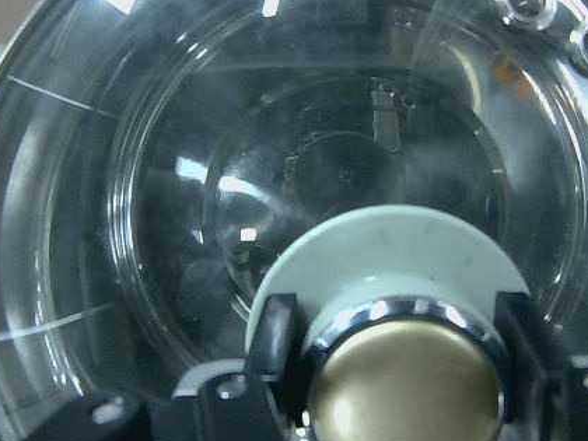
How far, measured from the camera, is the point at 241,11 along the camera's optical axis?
7.93 inches

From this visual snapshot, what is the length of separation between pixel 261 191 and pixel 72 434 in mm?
144

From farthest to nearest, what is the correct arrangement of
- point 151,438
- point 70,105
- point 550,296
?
point 550,296 → point 70,105 → point 151,438

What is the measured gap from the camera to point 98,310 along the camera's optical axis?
0.729ft

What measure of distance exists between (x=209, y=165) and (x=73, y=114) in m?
0.054

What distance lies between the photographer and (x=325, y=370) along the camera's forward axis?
13.3cm

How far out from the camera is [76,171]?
0.204 metres

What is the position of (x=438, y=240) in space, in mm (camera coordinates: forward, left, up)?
(155, -35, -5)

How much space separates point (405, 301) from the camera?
5.37 inches

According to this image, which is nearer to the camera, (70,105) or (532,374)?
(532,374)

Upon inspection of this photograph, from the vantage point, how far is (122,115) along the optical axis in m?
0.206

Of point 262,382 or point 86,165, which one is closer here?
point 262,382

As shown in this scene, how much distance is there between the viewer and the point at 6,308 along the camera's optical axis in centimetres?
19.8

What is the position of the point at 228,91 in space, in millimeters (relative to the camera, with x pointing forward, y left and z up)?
(219, 22, 43)

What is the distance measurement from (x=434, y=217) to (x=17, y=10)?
0.238 metres

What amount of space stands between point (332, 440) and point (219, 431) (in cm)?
4.0

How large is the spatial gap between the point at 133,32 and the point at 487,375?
136 mm

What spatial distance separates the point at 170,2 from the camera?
192 millimetres

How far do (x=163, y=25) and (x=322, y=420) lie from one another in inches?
4.87

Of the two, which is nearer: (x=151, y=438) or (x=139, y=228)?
(x=151, y=438)

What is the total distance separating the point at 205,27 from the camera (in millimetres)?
201

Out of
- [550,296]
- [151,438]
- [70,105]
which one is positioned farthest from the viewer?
[550,296]

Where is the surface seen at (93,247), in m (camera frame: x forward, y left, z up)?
(0.219, 0.064, -0.008)
